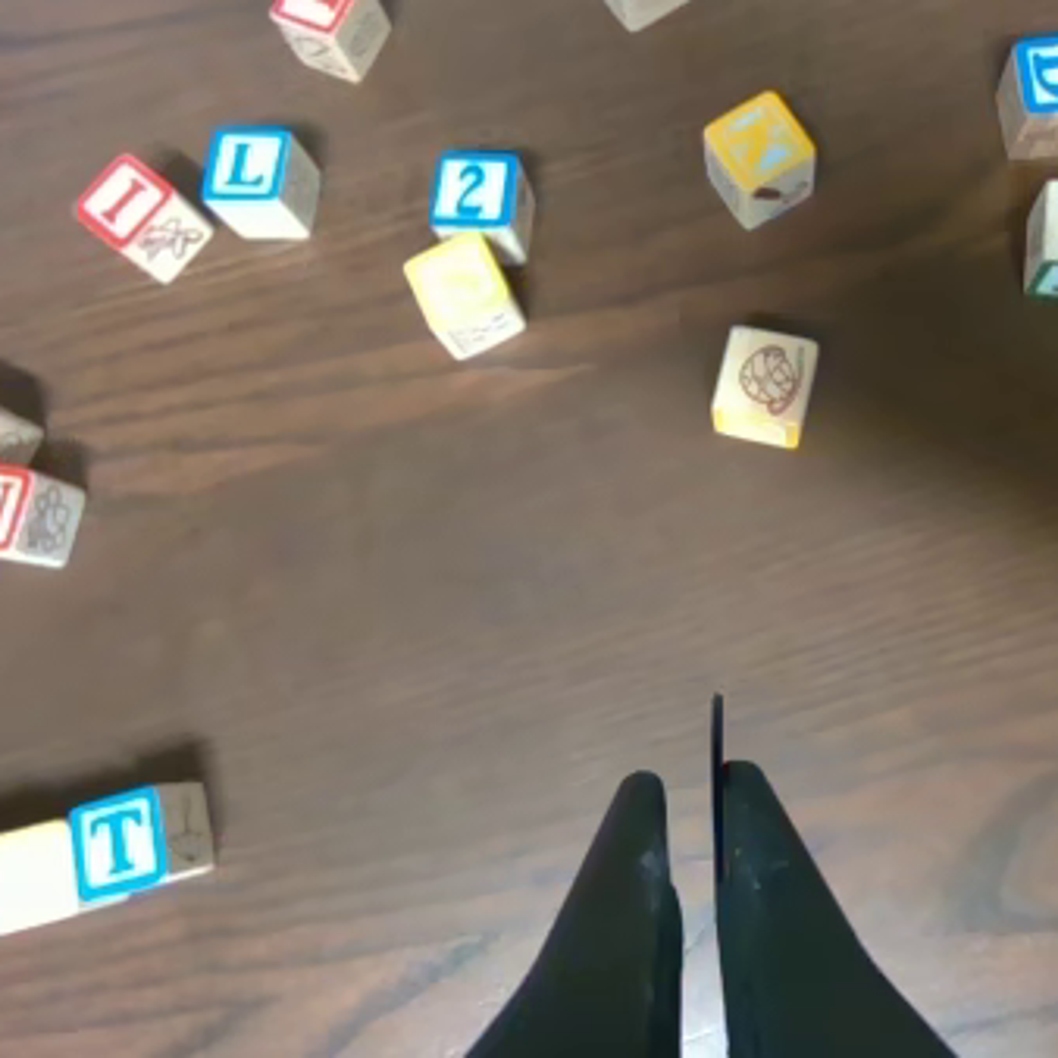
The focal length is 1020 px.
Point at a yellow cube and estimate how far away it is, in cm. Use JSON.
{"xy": [461, 286], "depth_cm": 35.4}
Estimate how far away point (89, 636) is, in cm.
36.9
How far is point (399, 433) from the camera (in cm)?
37.7
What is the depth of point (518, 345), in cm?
38.1
